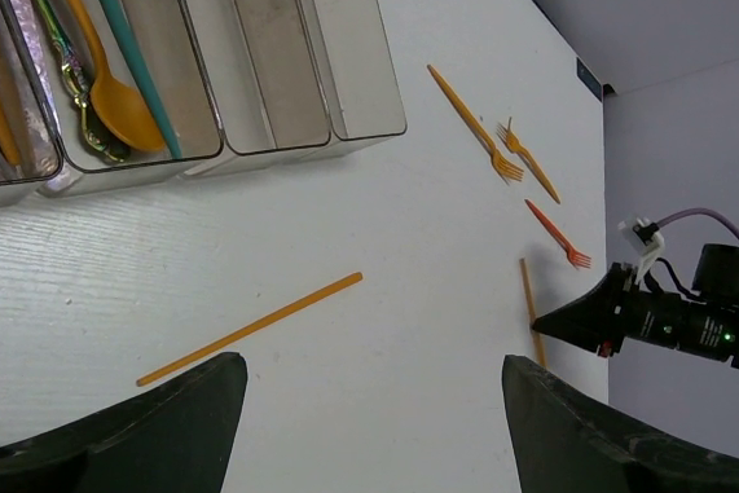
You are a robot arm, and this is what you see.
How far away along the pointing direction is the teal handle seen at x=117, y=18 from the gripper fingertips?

19.3 centimeters

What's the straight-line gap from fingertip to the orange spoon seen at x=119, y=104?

22.9 centimeters

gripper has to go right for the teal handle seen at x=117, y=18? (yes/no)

no

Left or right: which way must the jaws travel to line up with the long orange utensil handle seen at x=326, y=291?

left

